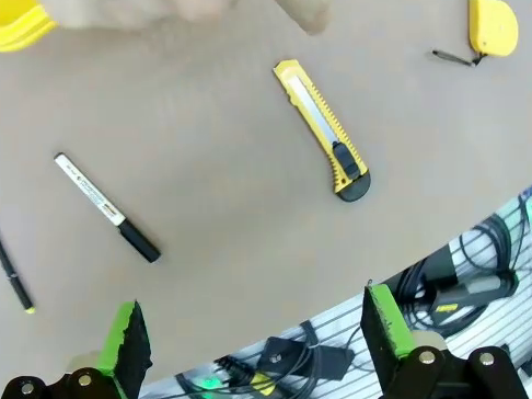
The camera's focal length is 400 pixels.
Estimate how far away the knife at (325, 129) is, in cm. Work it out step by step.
Actual span ≈ 14.3 cm
Edges: (290, 60), (360, 198)
Span in pixels = √((360 - 290)² + (198 - 60)²) = 155 px
Distance from the camera = focal length · actual span / span in pixels = 400 · 14.3 / 155 = 36.9 cm
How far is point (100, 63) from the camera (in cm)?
33.5
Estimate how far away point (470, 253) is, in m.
0.553
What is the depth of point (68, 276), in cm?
38.7
